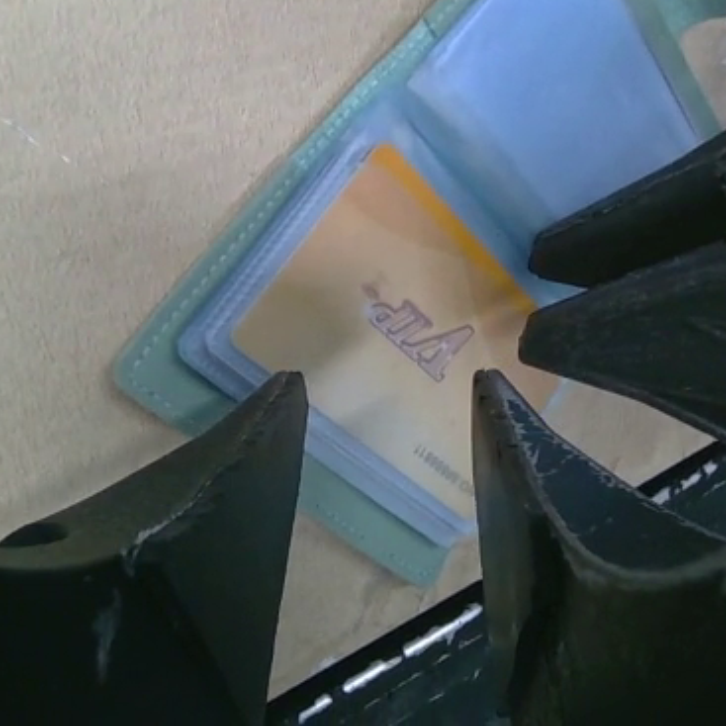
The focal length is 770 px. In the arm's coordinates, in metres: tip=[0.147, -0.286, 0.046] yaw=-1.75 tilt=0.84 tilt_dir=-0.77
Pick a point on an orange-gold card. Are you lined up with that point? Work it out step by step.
Orange-gold card: pixel (390, 305)
Spot straight below the gripper: (314, 346)
Offset right in the image ≈ 0.020 m
Offset up in the image ≈ 0.008 m
Image right, in the arm's axes = (cos(yaw), sin(yaw)) = (cos(-1.75), sin(-1.75)) = (-0.178, -0.984)
Image up, in the arm's axes = (-sin(yaw), cos(yaw)) = (0.984, -0.178)
Move = offset right * image right + offset up * image up = 0.020 * (-0.178, -0.984) + 0.008 * (0.984, -0.178) = (0.004, -0.021) m
Target = tip + move = (0.147, -0.286) + (0.004, -0.021) = (0.151, -0.307) m
Distance to move = sqrt(0.004^2 + (-0.021)^2) = 0.021 m
Lined up (within 0.02 m)? 0.021 >= 0.02, so no
